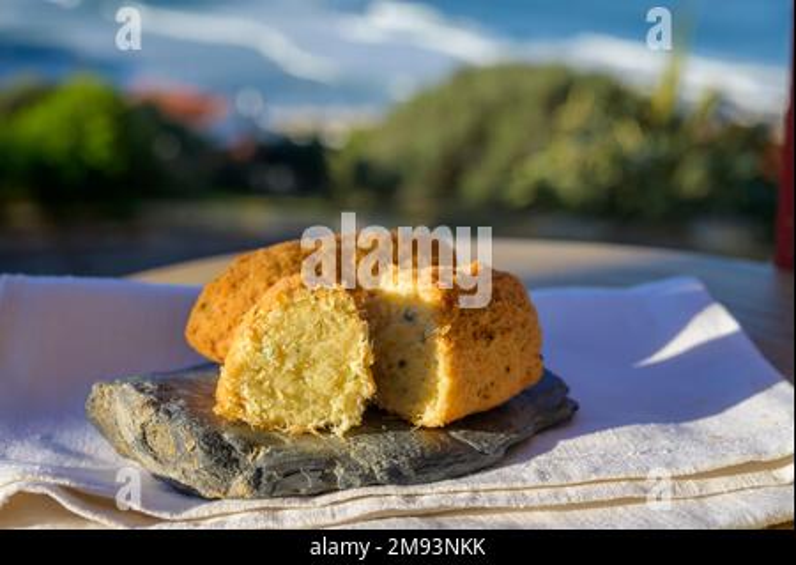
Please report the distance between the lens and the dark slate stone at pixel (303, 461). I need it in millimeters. 578 millimeters.
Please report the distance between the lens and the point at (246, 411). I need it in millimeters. 593 millimeters.
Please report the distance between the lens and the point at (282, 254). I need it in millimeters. 656 millimeters.
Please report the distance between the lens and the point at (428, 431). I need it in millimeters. 604 millimeters.
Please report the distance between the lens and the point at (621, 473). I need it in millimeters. 602 millimeters.
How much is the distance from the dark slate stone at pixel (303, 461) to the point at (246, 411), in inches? 1.2 inches.
